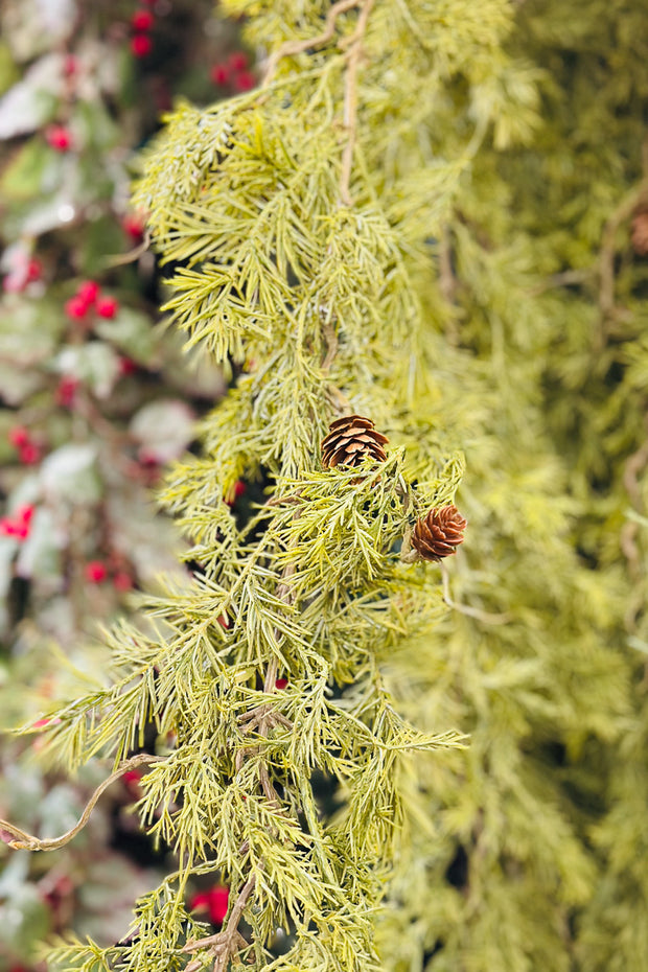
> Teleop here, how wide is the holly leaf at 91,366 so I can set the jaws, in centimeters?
3.1 centimeters
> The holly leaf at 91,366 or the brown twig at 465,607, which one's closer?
The brown twig
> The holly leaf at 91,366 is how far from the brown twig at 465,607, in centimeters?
40.9 centimeters
